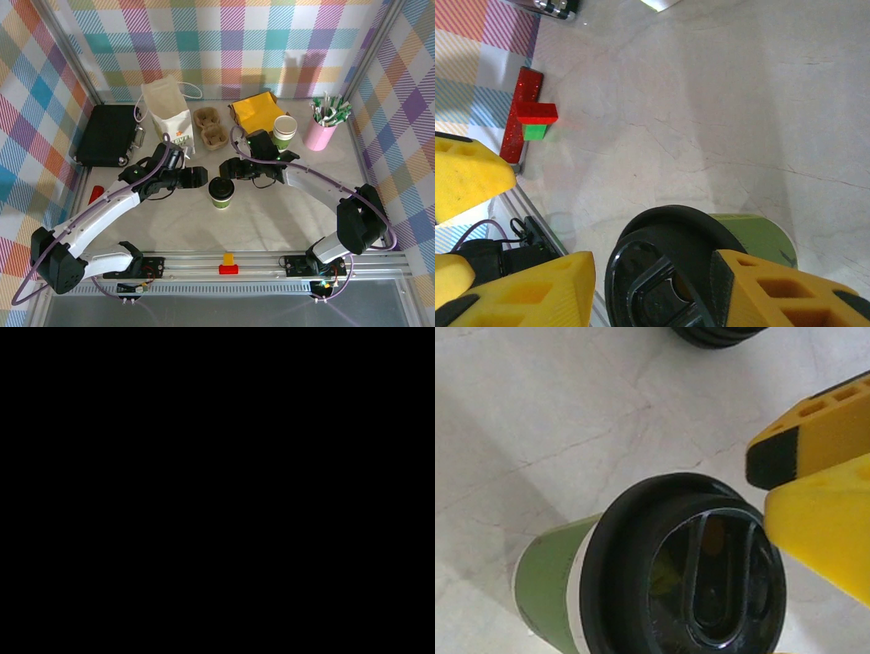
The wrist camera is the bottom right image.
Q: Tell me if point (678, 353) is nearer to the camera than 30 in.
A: yes
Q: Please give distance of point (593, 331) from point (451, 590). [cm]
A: 18.1 cm
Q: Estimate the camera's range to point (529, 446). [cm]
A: 27.5 cm
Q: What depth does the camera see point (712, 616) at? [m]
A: 0.177 m
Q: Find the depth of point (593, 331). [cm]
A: 30.8 cm
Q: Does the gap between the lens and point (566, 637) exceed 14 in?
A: no
